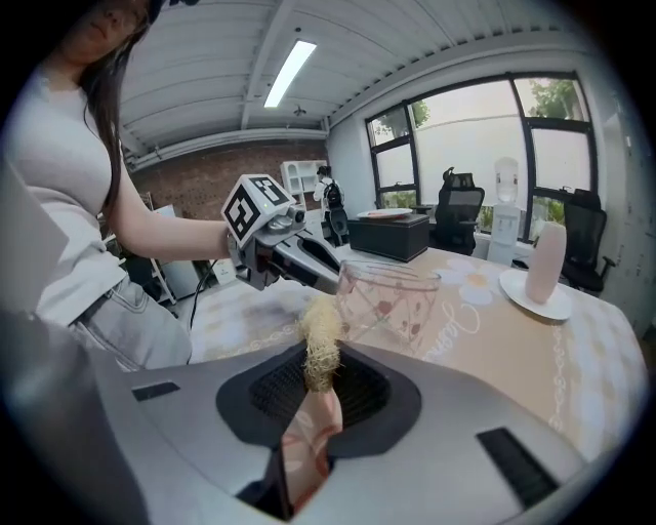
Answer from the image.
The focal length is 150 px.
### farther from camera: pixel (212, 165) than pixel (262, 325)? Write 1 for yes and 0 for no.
1

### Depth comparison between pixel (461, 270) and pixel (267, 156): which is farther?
Pixel (267, 156)

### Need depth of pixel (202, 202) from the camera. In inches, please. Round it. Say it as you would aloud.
Eighty-nine inches

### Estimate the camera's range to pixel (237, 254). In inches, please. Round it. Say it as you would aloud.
Nine inches

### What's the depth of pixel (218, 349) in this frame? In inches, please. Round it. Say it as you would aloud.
Seven inches

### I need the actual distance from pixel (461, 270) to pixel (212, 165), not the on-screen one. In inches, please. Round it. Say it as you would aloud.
One hundred thirty-eight inches

